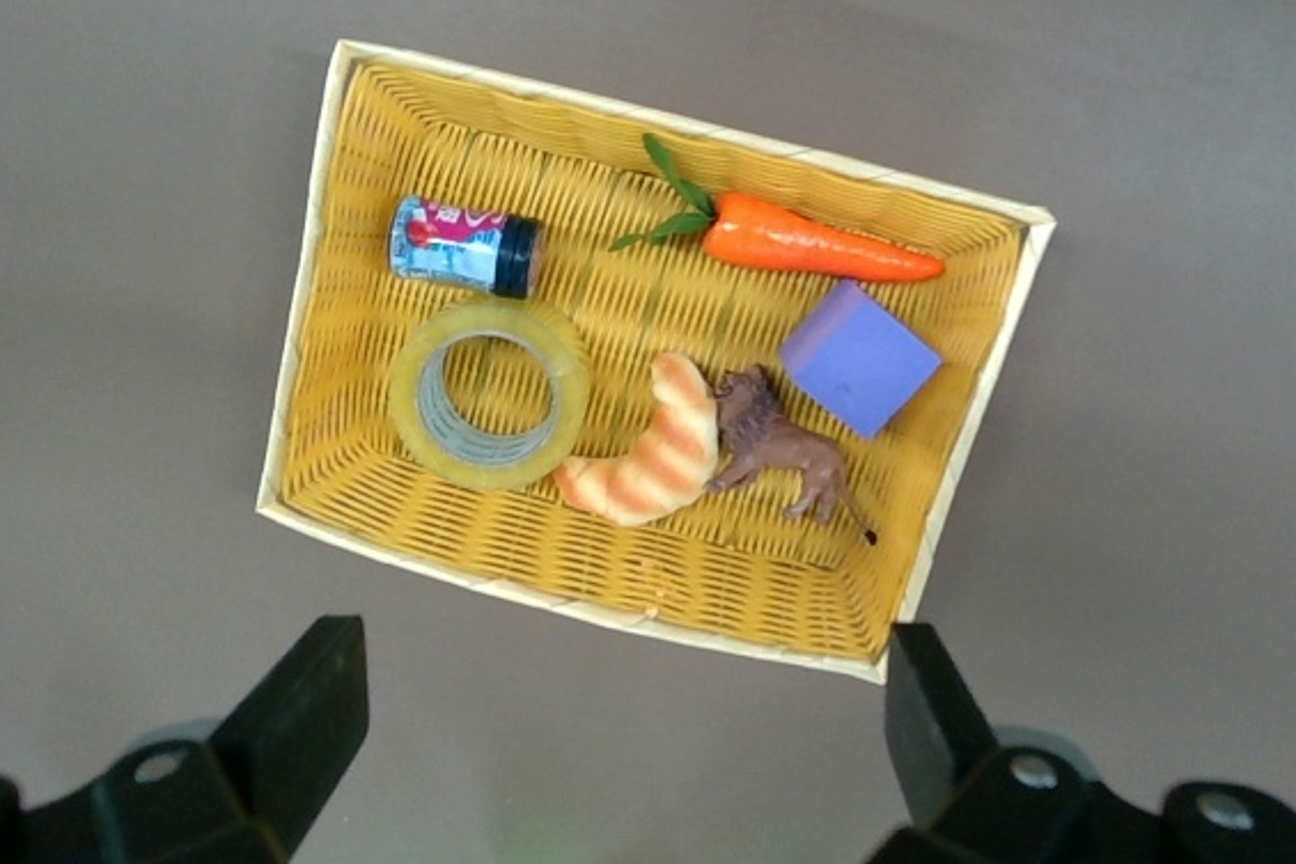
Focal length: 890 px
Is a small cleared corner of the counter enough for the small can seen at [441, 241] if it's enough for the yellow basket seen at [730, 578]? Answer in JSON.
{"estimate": "yes"}

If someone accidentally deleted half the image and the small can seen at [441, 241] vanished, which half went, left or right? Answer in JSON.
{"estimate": "left"}

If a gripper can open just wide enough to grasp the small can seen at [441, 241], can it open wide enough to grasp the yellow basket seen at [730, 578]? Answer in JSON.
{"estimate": "no"}

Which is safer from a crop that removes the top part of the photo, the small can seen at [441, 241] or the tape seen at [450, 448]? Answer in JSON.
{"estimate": "the tape"}

